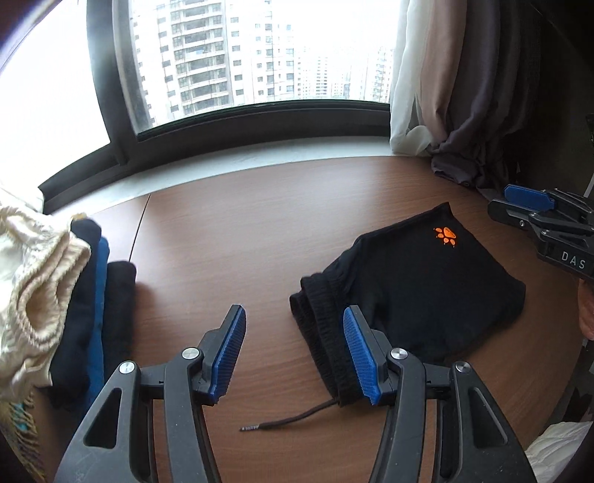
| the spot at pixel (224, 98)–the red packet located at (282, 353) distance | Not found |
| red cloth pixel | Not in frame |
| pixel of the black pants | (416, 294) |
